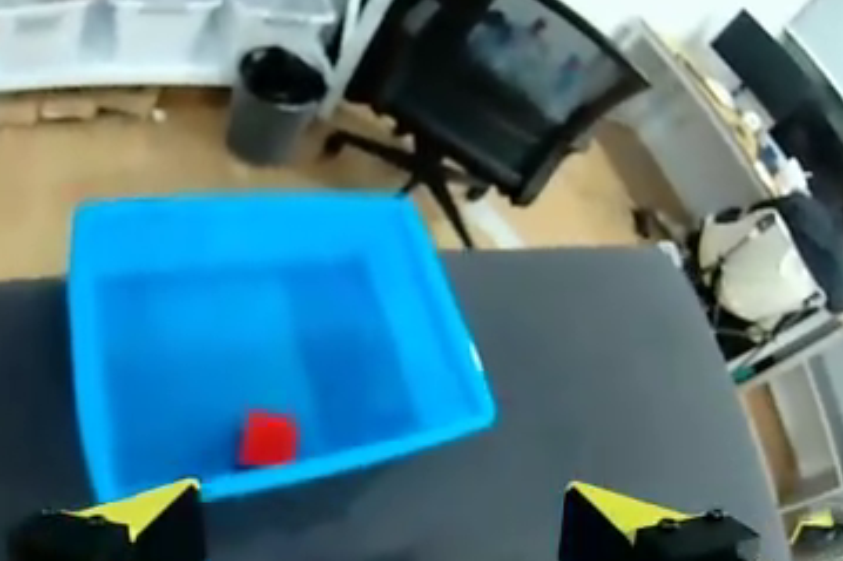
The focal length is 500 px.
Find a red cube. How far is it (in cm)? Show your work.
Location: (271, 440)
Edge pixels: (240, 438), (299, 438)
Span in the image = 299 − 240 = 59 px
Real span ≈ 3.4 cm
Depth = focal length × real span ÷ span in the image = 500 × 3.4 ÷ 59 = 28.8 cm
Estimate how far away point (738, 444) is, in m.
0.54
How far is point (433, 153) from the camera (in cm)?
142.5
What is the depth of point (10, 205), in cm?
97.1
